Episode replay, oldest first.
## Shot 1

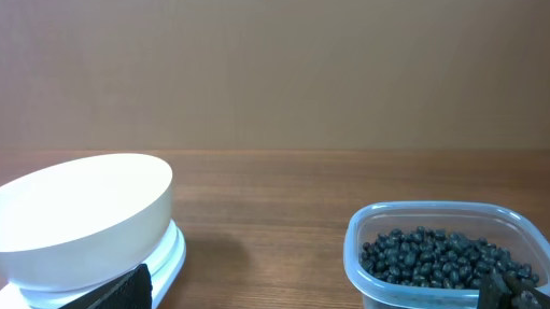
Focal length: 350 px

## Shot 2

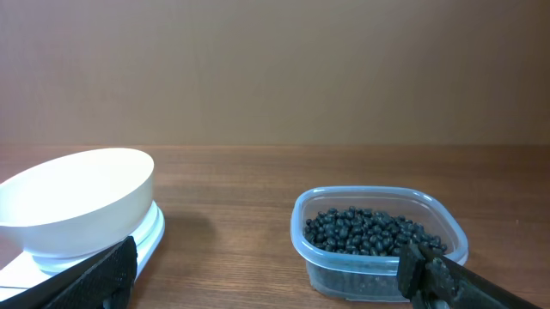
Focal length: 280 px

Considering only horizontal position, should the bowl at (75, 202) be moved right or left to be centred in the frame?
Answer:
right
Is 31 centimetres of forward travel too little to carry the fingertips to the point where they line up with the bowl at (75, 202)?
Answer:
No.
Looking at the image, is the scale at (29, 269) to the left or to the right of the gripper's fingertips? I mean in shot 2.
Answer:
left
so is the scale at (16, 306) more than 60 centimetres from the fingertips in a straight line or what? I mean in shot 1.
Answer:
No.
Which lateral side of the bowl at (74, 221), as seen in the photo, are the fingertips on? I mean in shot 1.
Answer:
right
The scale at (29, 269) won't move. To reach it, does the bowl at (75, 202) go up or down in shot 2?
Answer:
down
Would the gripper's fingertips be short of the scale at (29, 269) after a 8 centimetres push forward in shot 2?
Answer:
Yes.
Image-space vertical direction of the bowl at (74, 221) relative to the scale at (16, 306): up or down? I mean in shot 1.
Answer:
up
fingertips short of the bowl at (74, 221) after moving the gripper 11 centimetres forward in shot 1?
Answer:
Yes.
